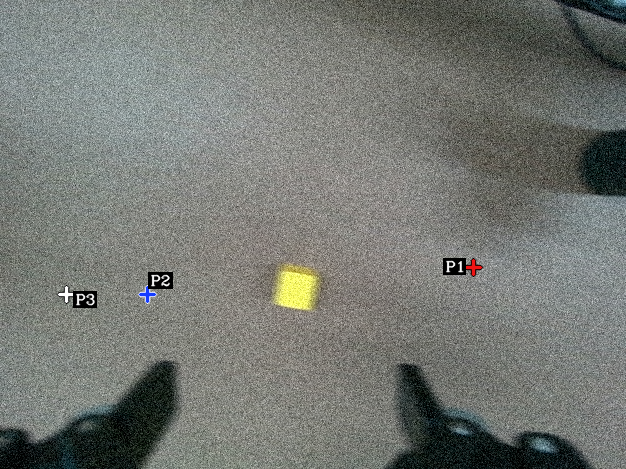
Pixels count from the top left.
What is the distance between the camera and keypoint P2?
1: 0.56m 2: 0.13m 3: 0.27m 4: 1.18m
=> 1
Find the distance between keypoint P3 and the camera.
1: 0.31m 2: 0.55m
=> 2
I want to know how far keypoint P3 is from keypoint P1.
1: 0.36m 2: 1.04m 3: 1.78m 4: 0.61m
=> 4
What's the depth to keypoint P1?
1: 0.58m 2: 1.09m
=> 1
